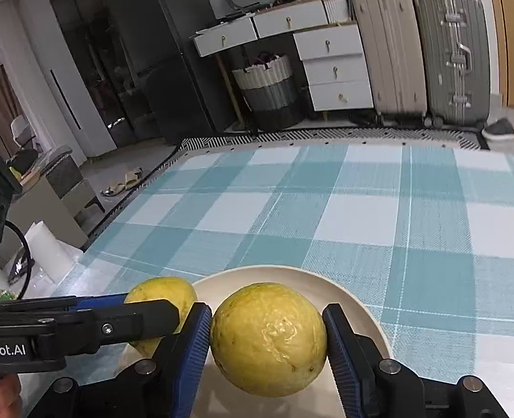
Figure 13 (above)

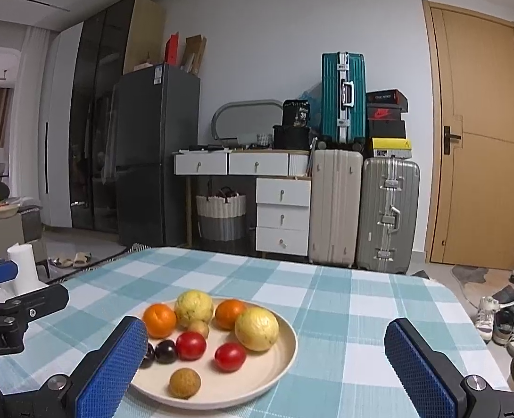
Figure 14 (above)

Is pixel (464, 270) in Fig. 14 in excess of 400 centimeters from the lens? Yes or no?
no

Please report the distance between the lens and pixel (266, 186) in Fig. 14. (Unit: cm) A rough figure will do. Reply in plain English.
It's 211 centimeters away.

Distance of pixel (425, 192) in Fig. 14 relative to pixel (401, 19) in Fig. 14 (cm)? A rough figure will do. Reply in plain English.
Best guess: 174 centimeters.

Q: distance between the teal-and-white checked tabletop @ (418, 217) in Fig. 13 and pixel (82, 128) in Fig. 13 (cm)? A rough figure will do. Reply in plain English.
Somewhere around 381 centimeters.

